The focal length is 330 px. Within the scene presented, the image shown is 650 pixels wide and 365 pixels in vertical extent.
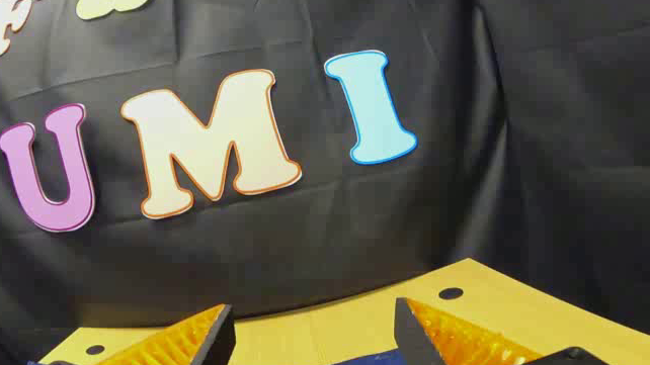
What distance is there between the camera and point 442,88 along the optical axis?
77.0cm

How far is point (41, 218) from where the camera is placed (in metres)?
0.551

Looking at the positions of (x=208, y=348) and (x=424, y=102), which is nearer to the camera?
(x=208, y=348)

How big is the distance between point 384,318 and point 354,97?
555mm

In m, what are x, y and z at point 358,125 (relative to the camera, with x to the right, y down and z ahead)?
(0.078, -0.145, 0.723)

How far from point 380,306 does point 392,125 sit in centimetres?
47.2

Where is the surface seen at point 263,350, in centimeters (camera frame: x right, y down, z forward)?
(-11.7, 38.3, 56.2)

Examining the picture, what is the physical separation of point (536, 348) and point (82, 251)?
0.940m

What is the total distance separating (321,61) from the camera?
2.345 ft

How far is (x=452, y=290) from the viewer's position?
66.3 centimetres

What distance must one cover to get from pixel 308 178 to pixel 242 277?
297mm

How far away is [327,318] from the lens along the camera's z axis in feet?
2.164

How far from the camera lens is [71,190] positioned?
0.571 m

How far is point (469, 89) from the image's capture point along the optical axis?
2.656 ft

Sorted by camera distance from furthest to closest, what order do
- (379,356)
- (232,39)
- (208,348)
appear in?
(232,39)
(379,356)
(208,348)

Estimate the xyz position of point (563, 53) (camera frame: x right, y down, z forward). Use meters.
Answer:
(0.611, -0.357, 0.593)

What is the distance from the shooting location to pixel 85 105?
565 millimetres

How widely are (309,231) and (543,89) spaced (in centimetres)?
73.9

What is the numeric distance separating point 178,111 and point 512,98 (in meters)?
0.882

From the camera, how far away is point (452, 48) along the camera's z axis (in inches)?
30.56

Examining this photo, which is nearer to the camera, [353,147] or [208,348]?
[208,348]

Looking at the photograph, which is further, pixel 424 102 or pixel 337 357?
pixel 424 102

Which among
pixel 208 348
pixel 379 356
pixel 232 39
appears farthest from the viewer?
pixel 232 39
